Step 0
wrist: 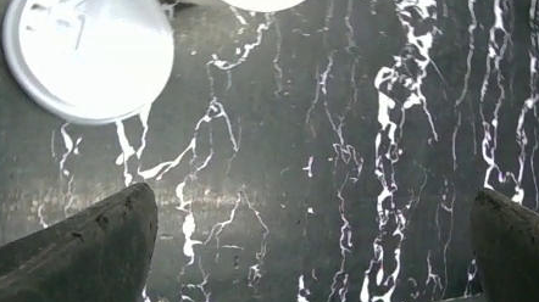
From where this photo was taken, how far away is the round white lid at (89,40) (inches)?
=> 11.5 inches
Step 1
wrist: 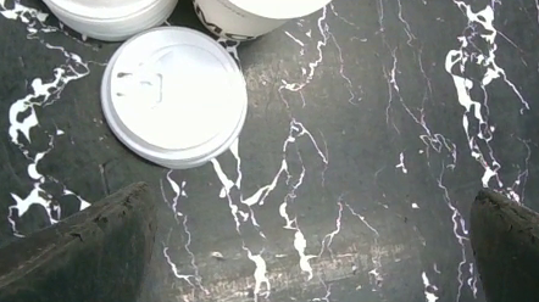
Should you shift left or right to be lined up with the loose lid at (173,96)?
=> left
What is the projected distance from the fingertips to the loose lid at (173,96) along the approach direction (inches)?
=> 5.8 inches
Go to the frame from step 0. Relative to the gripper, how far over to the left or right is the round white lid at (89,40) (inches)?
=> left by 4.9 inches
